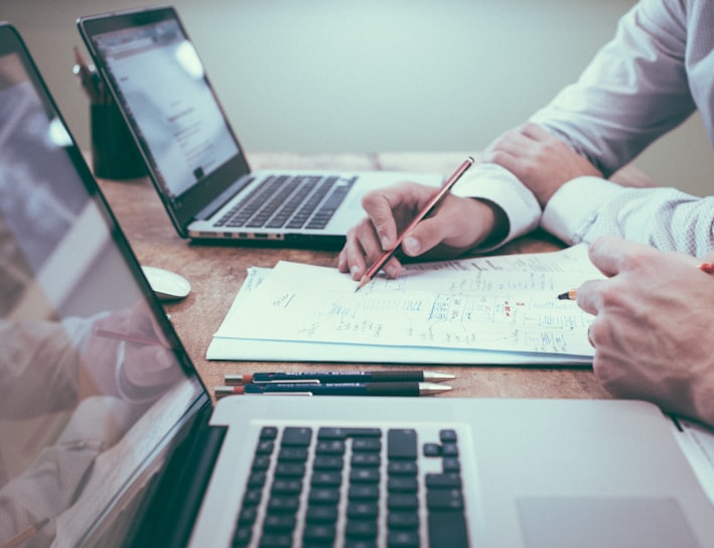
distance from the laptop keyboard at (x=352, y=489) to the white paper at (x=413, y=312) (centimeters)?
19.1
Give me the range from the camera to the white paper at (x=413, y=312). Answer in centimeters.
62.1
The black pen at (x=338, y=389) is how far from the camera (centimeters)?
53.6
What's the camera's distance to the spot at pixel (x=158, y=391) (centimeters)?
49.5
